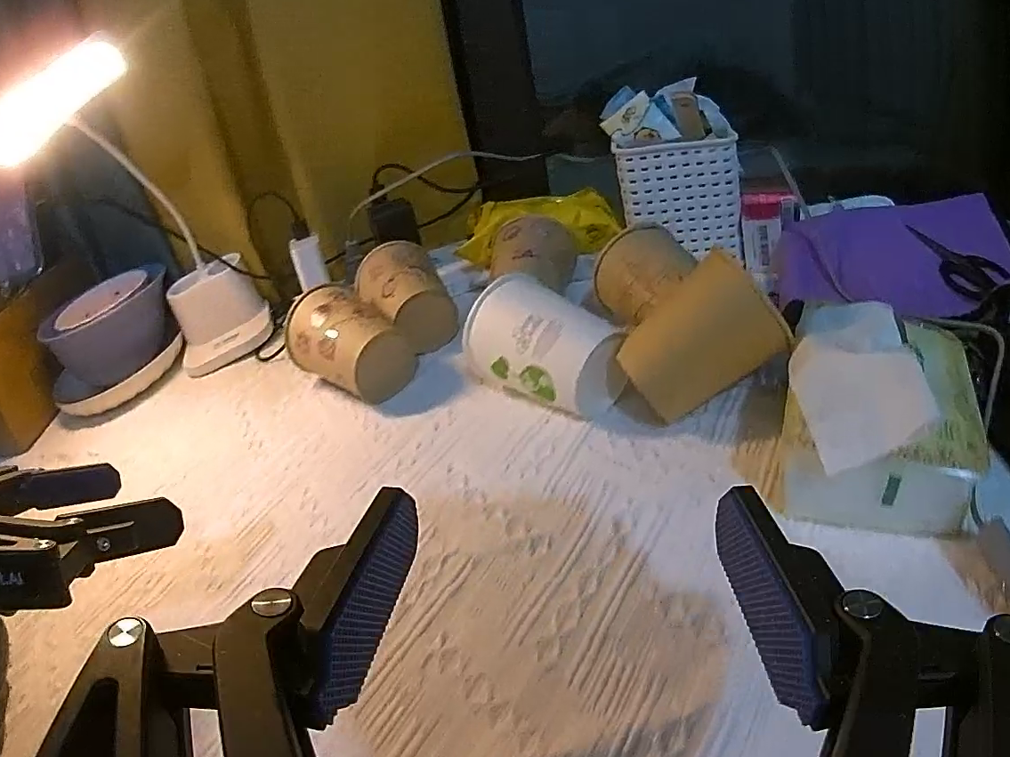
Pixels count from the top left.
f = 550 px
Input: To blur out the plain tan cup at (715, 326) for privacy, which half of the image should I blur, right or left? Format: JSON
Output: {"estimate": "right"}
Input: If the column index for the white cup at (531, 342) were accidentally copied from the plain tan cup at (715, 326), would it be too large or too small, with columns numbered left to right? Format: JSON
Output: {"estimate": "too large"}
